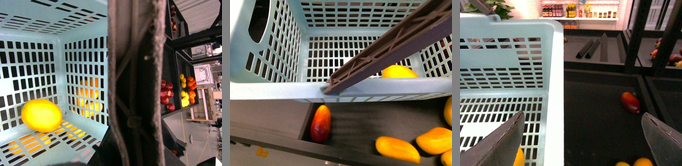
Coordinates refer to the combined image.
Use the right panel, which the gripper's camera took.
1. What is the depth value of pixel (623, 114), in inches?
I'd say 24.8 inches.
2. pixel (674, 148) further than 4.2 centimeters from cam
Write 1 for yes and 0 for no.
1
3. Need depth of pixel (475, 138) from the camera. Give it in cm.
Depth: 30.6 centimeters.
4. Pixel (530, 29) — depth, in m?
Looks like 0.263 meters.
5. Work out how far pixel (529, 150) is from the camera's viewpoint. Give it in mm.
Its depth is about 293 millimeters.
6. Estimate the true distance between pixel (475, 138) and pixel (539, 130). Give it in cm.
Roughly 13.9 centimeters.
